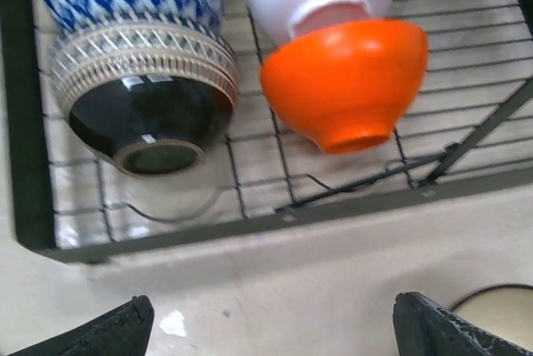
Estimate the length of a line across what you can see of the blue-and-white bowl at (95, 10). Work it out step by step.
Actual size ≈ 9.9 cm
Opposite edges: (51, 12), (222, 12)
Size in the image = 222 - 51 = 171 px
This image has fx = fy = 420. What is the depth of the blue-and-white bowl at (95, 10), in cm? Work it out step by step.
Distance from the camera = focal length · actual size / size in the image = 420 · 9.9 / 171 = 24.3 cm
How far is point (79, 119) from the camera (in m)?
0.23
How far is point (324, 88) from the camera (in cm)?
24.3
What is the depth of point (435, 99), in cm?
35.9
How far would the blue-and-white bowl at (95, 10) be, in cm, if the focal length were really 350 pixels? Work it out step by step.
Distance from the camera = focal length · actual size / size in the image = 350 · 9.9 / 171 = 20.3 cm
